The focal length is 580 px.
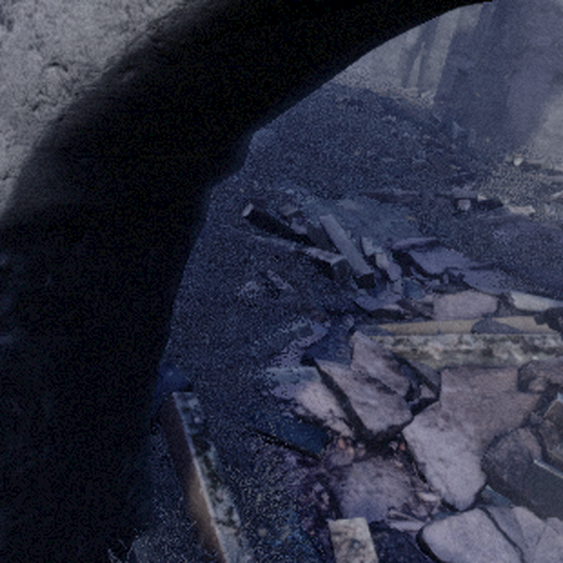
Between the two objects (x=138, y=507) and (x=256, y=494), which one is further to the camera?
(x=256, y=494)

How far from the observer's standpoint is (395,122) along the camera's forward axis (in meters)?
15.2

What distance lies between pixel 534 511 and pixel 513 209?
6537 mm

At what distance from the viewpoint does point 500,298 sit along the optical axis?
5.99 metres

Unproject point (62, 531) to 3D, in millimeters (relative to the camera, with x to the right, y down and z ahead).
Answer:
(-778, 884, 2362)

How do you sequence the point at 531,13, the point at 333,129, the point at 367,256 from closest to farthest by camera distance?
the point at 367,256, the point at 333,129, the point at 531,13

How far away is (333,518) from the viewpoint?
11.6 ft

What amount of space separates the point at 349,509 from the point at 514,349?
2031 millimetres

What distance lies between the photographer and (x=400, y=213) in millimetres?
9194

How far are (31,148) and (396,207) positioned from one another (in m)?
8.46

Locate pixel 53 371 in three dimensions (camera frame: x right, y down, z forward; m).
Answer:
(-0.70, 0.26, 1.96)

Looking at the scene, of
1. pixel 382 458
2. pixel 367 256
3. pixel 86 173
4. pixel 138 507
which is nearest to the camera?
pixel 86 173

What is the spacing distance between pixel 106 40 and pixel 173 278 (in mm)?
1278

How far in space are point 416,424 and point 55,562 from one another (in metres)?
2.61

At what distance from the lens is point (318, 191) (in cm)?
904

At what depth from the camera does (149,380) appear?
2479mm

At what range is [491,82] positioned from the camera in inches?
662

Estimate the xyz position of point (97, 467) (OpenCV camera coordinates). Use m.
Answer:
(-0.67, 0.67, 2.37)

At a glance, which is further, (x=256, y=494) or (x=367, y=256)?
(x=367, y=256)

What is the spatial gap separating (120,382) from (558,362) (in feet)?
12.2

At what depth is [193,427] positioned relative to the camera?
3.29 metres

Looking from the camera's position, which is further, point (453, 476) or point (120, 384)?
point (453, 476)

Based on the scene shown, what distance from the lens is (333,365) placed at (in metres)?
4.61
